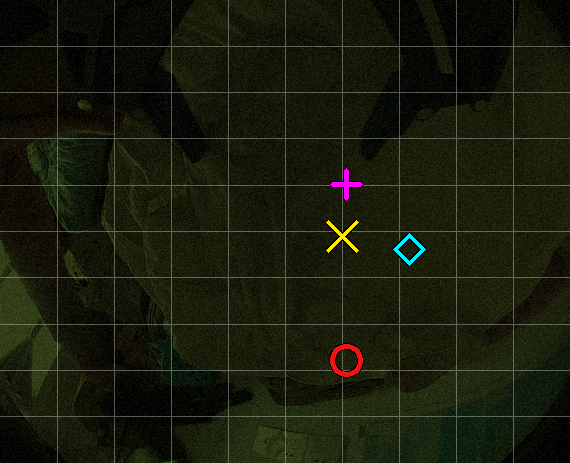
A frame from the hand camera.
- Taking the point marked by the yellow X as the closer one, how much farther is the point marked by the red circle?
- 5.3cm.
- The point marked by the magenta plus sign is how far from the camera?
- 17.4cm.
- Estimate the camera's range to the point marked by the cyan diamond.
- 19.5cm.
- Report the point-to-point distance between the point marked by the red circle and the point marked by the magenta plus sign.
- 25.1cm.
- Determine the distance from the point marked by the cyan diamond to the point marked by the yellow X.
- 7.3cm.
